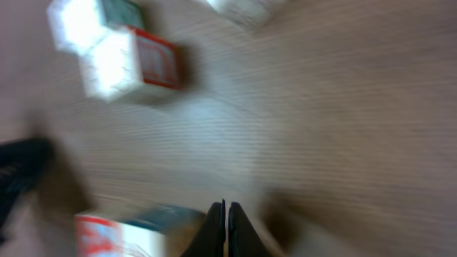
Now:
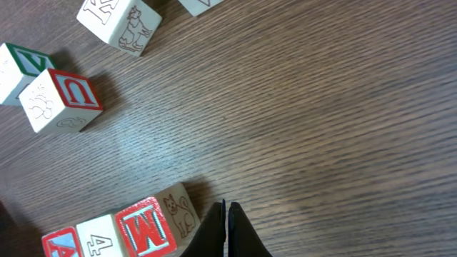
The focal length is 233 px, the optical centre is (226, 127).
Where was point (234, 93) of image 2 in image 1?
[373, 125]
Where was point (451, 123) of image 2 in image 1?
out of view
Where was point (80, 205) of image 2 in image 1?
[131, 185]
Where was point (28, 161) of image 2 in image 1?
[95, 118]
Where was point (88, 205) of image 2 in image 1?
[139, 188]
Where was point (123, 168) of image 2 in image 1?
[185, 166]
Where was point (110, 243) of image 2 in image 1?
out of view
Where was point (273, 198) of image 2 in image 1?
out of view
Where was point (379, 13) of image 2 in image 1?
out of view
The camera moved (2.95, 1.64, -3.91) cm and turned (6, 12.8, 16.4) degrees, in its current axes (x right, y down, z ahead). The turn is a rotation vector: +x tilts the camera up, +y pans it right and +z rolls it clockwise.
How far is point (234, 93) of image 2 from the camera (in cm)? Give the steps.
Same point in image 1: (373, 125)
Lens distortion: small
Without the rotation = (373, 125) rotated by (-6, -12.8, -16.4) degrees = (306, 118)
Parallax in x = 306 - 234 = 72 px
Pixels from centre = 306 - 226 = 80 px
Depth = (focal length * move right - pixels from centre * move ahead) / parallax = (233 * 2.95 - 80 * (-3.91)) / 72 = (687.35 - (-312.8)) / 72 = 1000.15 / 72 = 13.9 cm
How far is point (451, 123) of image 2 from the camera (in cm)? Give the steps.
Same point in image 1: out of view, so can't triangulate
Depth by eye: about 10.8 cm
